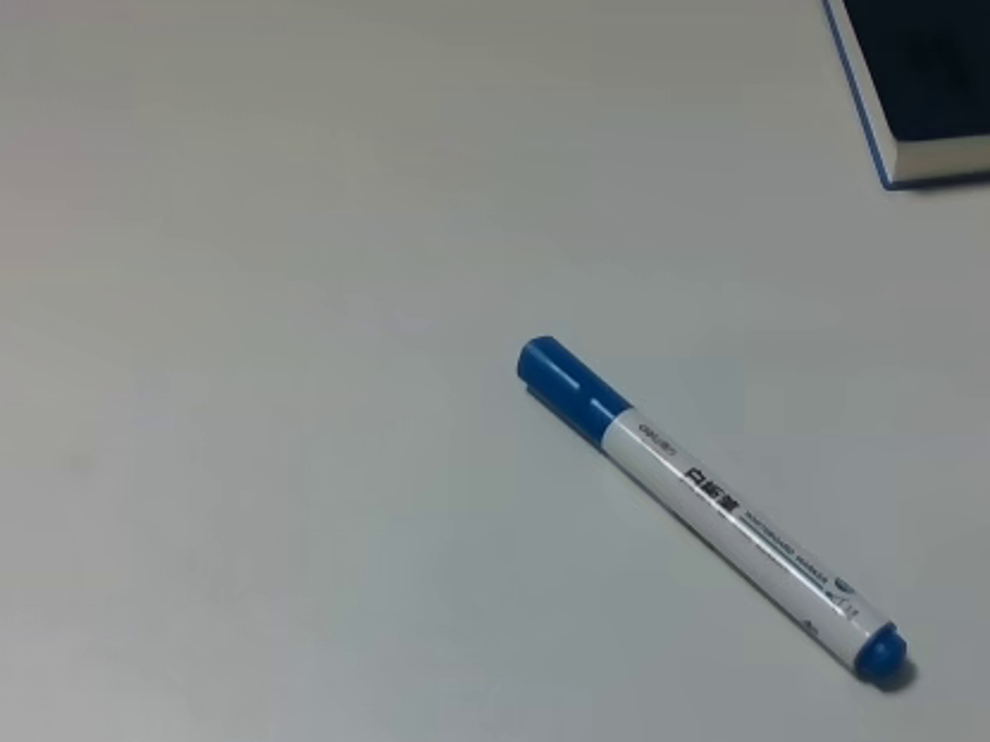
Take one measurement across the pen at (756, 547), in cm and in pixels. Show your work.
Physical size ≈ 14.0 cm
Edge pixels: (525, 345), (902, 675)
Size in the image = √((902 − 525)² + (675 − 345)²) = 501 px
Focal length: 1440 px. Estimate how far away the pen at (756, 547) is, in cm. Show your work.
Distance from the camera = focal length × physical size ÷ size in the image = 1440 × 14.0 ÷ 501 = 40.2 cm
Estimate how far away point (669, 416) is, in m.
0.417
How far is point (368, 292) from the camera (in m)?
0.439
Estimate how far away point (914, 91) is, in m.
0.471
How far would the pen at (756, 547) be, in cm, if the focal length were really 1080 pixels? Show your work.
Distance from the camera = focal length × physical size ÷ size in the image = 1080 × 14.0 ÷ 501 = 30.2 cm
